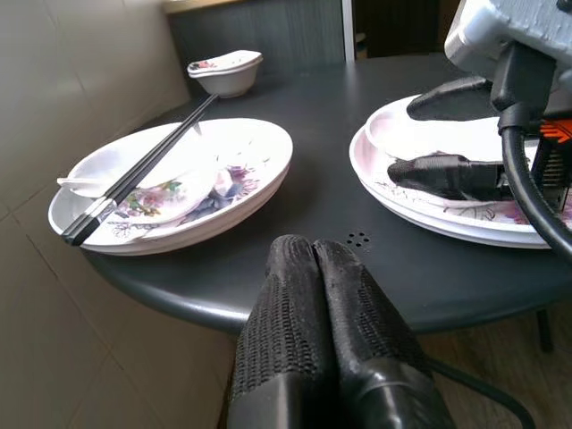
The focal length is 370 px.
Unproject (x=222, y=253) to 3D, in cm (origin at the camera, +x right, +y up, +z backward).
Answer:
(-4.9, -2.8, -26.4)

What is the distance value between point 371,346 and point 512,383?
95.0 centimetres

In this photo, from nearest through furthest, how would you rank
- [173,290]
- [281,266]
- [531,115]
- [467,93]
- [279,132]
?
[281,266] → [531,115] → [467,93] → [173,290] → [279,132]

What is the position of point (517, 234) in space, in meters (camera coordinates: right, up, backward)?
(0.120, -0.010, -0.186)

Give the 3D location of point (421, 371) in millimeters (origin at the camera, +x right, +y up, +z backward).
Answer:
(23, -27, -61)

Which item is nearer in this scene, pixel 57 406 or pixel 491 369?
pixel 57 406

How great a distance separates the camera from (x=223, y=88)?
639 mm

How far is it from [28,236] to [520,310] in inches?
17.41

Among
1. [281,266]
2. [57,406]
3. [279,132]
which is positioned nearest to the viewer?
[281,266]

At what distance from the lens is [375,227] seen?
0.848 ft

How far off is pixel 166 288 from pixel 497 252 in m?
0.21

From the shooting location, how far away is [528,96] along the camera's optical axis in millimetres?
110

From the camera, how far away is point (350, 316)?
0.209 ft

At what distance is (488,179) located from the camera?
0.19 m

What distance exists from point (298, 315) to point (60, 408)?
47.1 cm

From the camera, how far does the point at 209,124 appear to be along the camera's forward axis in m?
0.40

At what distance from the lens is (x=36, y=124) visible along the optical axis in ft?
1.33

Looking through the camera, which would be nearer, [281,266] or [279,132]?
[281,266]

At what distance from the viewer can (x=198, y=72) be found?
2.029 ft

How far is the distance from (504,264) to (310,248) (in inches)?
6.74

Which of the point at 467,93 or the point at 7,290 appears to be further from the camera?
the point at 7,290

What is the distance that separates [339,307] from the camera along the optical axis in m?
0.07

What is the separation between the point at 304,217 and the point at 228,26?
67.0 cm
